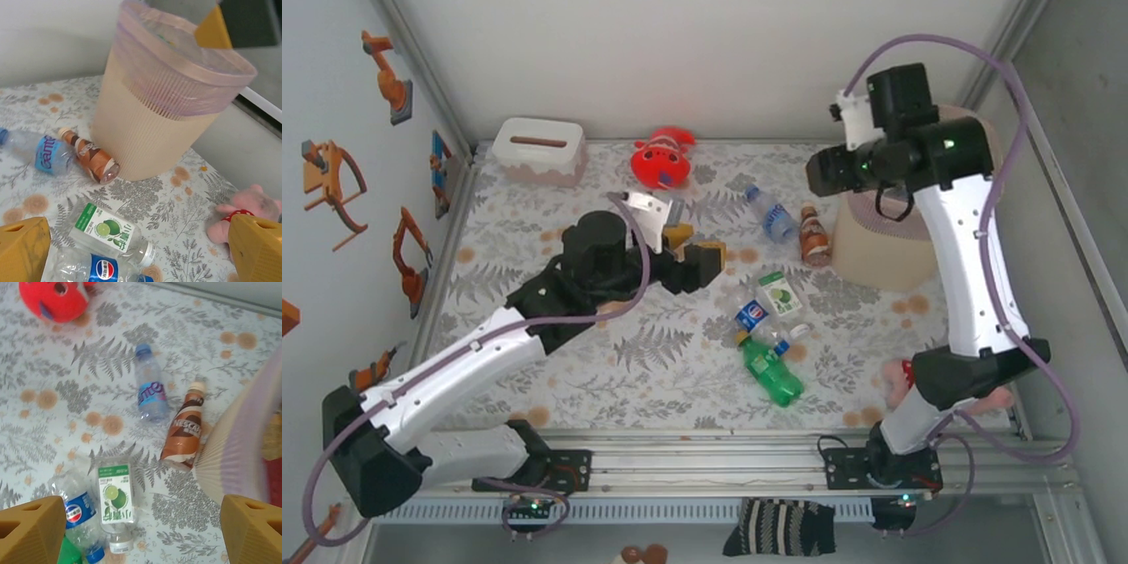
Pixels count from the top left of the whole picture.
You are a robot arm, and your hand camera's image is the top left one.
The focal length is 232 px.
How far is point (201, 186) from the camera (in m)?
0.608
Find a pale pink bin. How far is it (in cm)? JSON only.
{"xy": [166, 100], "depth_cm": 36.8}
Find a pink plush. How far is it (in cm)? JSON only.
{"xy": [248, 209], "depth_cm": 51.6}
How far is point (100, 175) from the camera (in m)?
0.447
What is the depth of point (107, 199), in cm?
46.9
